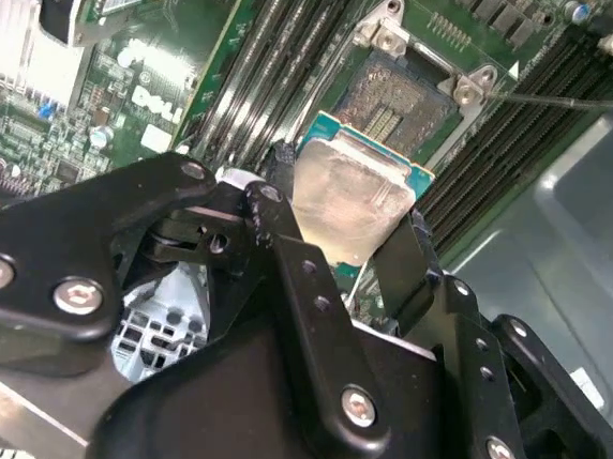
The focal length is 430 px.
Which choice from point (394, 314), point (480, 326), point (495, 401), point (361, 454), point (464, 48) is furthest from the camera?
point (464, 48)

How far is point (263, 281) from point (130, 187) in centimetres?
3.4

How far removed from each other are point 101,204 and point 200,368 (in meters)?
0.037

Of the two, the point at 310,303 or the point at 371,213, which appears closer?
the point at 310,303

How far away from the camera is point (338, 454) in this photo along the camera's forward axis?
0.189ft

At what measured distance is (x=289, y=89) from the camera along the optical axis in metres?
0.203

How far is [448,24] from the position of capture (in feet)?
0.610

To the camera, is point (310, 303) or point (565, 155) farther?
point (565, 155)

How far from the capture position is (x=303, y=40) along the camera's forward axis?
190mm

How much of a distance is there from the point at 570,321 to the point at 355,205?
0.367 feet

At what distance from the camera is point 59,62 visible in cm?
19.2

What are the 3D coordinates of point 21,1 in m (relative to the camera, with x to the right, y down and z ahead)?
(-0.121, -0.097, 0.180)

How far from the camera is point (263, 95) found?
205 mm

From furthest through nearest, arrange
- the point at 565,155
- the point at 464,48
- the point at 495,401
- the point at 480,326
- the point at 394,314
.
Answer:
1. the point at 565,155
2. the point at 464,48
3. the point at 394,314
4. the point at 480,326
5. the point at 495,401

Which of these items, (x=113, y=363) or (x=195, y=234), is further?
(x=195, y=234)

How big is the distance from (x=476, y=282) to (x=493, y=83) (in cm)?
10.8

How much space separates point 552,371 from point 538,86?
153 mm

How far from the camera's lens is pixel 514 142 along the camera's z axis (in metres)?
0.216

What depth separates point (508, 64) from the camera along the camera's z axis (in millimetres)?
195

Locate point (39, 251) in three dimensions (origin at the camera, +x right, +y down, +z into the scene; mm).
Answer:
(-40, 3, 64)

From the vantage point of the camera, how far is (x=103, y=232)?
74 mm

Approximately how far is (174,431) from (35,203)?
4.5 centimetres

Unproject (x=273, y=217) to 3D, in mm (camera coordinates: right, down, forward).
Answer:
(-8, -3, 104)
